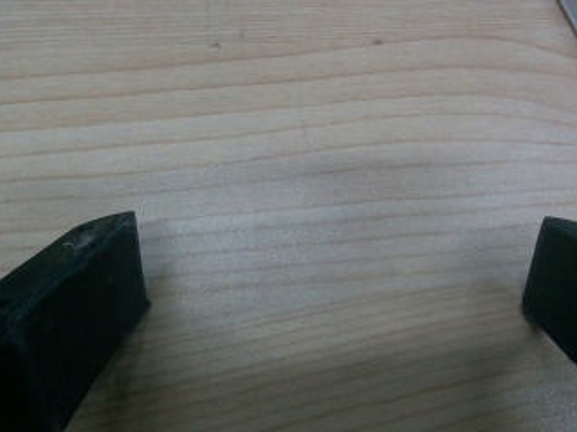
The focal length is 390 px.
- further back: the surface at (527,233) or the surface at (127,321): the surface at (527,233)
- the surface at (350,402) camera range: 9 centimetres
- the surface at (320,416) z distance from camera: 9 centimetres
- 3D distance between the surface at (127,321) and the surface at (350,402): 5 centimetres
